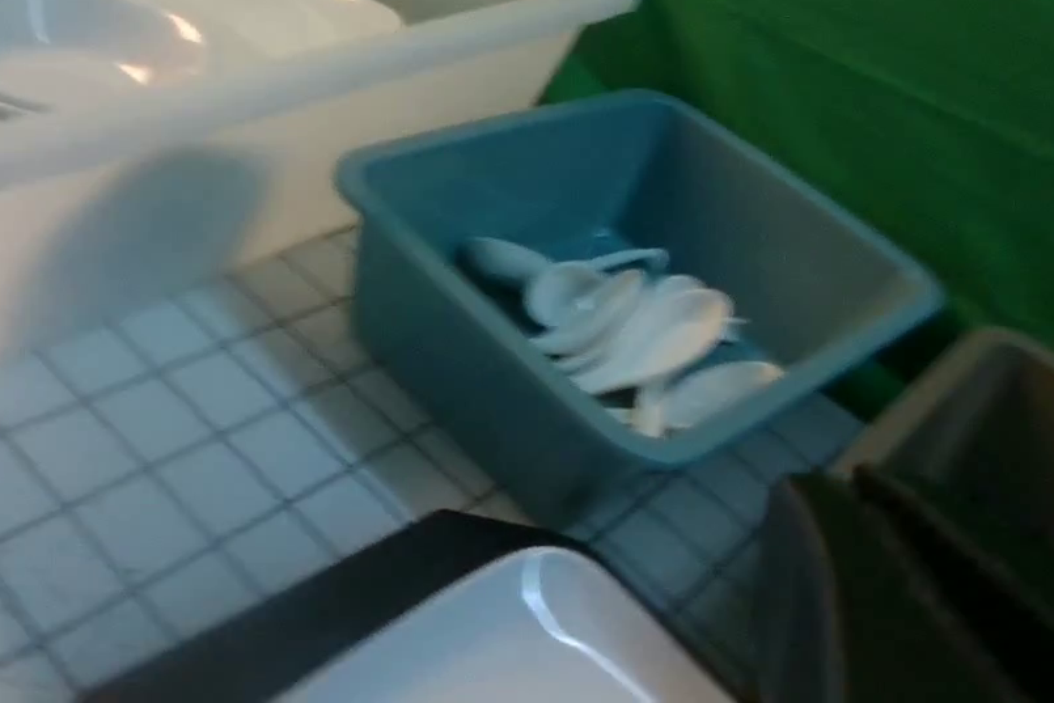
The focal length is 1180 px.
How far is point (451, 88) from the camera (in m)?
0.65
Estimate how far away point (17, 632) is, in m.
0.42
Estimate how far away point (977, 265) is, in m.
0.66
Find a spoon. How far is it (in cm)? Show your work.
Location: (680, 321)
Edges: (631, 321), (680, 368)
Size in the image = sqrt((680 - 631)^2 + (368 - 321)^2) = 68 px
True size ≈ 3.6 cm
Distance = focal length * true size / size in the image = 1180 * 3.6 / 68 = 62.5 cm
